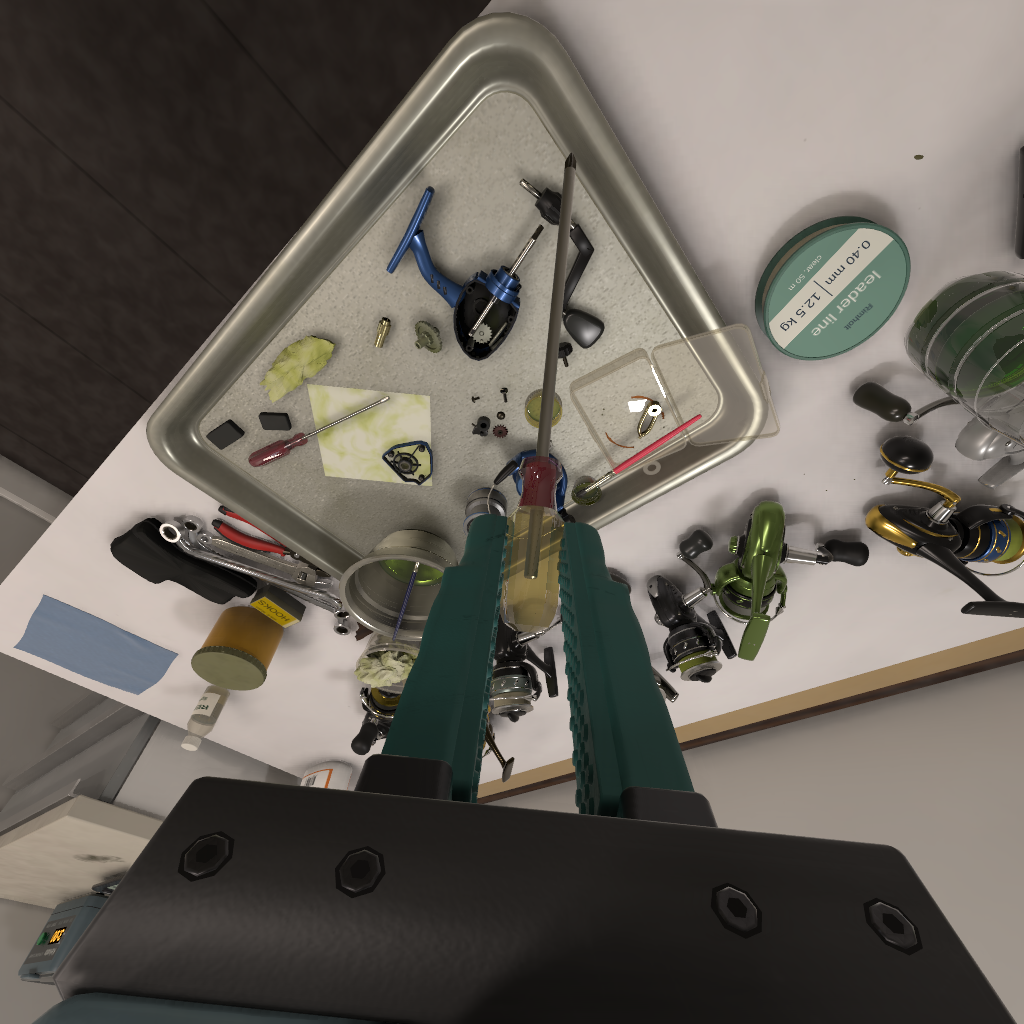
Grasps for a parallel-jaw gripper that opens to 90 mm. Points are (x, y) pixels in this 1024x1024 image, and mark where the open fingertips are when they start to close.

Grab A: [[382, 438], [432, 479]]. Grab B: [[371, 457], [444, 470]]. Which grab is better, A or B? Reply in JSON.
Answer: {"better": "B", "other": "slips"}

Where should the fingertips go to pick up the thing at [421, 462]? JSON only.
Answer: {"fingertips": [[370, 448], [446, 474]]}

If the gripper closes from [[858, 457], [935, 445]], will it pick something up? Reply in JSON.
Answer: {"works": true}

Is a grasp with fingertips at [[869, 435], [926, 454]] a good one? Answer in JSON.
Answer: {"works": true}

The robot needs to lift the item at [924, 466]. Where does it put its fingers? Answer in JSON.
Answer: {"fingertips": [[855, 452], [935, 449]]}

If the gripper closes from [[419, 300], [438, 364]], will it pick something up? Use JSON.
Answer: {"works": true}

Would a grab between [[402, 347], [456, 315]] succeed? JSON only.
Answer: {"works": false, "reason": "blocked"}

